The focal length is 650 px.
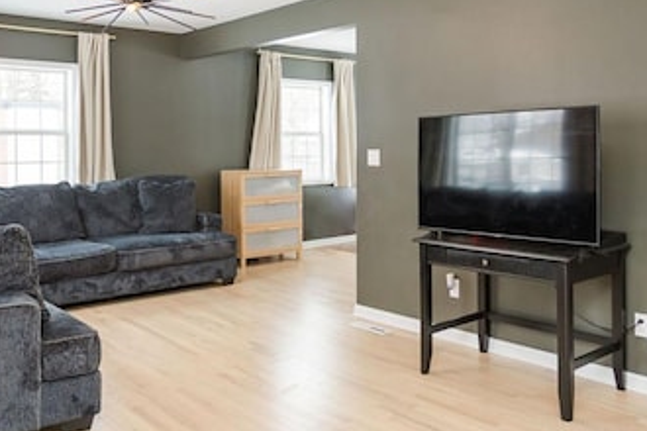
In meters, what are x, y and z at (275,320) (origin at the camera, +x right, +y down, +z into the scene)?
(-0.35, 0.78, 4.95)

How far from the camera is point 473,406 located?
3.27m

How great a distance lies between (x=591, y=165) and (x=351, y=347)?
1962 mm

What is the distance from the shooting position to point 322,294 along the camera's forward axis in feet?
19.1

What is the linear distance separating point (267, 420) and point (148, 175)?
438cm

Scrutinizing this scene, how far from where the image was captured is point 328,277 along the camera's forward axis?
6579 mm

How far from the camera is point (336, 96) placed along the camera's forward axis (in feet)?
27.7

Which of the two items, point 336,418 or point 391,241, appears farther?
point 391,241

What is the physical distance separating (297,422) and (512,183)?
163 centimetres

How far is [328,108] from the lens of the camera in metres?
8.47

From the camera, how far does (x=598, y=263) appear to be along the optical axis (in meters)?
3.22

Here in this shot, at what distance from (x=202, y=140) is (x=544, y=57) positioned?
4.61m

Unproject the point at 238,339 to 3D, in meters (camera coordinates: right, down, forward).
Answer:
(-0.56, 0.83, 4.45)

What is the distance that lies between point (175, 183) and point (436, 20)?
3.28m

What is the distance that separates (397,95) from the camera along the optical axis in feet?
15.2

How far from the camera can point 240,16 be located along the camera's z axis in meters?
6.16

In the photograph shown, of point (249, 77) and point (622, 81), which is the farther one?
point (249, 77)

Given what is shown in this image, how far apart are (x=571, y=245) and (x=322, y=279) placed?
3.53 meters

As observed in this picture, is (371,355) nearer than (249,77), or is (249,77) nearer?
(371,355)

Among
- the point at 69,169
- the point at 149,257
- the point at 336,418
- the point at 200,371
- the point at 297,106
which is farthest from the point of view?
the point at 297,106

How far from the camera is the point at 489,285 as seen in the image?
4.07m

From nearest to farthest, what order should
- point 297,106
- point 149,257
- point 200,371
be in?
point 200,371, point 149,257, point 297,106

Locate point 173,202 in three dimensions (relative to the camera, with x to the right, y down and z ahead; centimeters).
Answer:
(-145, -13, 641)
